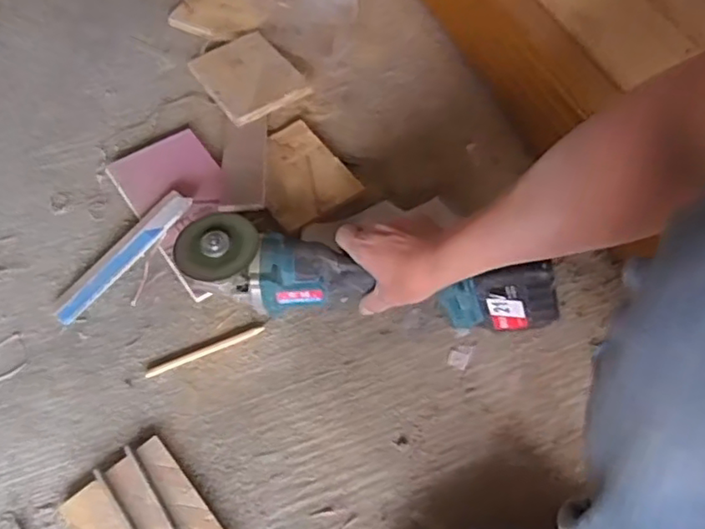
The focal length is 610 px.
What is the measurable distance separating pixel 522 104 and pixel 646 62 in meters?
0.171

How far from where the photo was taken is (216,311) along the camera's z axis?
64.9cm

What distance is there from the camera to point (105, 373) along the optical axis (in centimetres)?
59.5

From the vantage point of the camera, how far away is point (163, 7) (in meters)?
0.918

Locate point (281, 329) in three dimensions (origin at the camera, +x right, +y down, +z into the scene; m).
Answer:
(-0.078, 0.071, 0.648)

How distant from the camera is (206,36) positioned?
87.1 centimetres

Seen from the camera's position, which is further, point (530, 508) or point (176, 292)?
point (176, 292)

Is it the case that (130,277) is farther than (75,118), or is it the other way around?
(75,118)

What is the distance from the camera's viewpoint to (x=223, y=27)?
879mm

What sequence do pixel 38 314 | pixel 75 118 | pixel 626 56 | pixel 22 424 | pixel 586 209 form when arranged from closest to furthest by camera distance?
pixel 586 209 → pixel 22 424 → pixel 38 314 → pixel 626 56 → pixel 75 118

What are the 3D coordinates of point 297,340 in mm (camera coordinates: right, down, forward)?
(-61, 83, 645)

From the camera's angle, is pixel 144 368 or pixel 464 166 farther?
pixel 464 166

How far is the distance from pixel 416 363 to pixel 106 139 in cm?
48.6

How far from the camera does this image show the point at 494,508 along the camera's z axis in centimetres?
57.3

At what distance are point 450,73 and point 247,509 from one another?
0.638m

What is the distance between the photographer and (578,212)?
42.3 cm

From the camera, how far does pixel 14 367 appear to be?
591mm

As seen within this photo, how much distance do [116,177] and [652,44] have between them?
59.0cm

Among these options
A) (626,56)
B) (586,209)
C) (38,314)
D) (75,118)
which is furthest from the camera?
(75,118)

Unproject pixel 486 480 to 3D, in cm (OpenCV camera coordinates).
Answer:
(12.5, 20.7, 58.9)

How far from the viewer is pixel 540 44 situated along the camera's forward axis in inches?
31.08

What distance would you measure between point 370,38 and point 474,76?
156 millimetres

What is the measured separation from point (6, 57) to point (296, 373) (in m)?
0.619
